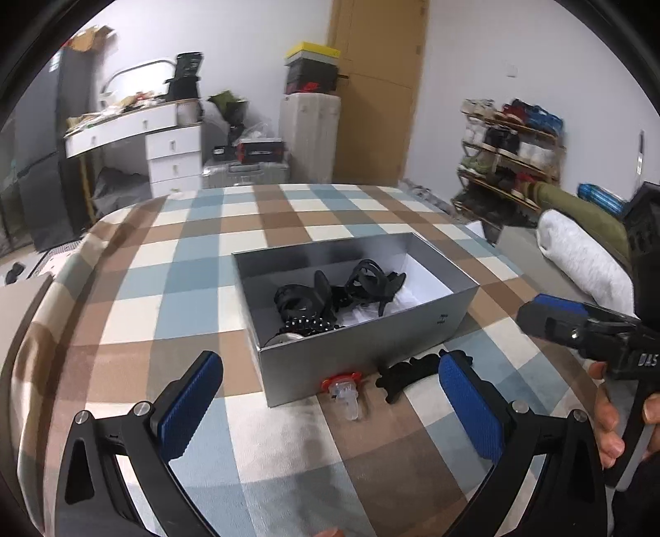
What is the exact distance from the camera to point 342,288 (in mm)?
236

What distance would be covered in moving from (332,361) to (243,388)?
0.070m

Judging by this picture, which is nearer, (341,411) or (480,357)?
(341,411)

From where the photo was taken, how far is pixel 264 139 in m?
1.175

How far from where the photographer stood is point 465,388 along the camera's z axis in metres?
0.079

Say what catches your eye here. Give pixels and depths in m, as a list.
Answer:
- grey box (363, 351): 0.162 m
- checked bed cover (164, 289): 0.234 m

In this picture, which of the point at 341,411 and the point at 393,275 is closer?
the point at 341,411

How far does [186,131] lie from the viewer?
3.580 ft

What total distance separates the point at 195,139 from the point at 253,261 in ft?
4.671

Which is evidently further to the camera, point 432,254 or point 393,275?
point 393,275

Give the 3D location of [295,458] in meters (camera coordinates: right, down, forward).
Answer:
(-0.021, 0.109, 0.129)

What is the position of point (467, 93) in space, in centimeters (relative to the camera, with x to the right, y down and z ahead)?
(105.4, -144.9, 133.3)

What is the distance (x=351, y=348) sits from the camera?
0.154 m

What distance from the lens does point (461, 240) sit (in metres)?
0.426

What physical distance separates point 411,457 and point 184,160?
163.3 centimetres

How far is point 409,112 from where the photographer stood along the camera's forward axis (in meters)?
1.891

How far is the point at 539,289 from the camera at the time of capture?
32.6 cm

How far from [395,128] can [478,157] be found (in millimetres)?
938
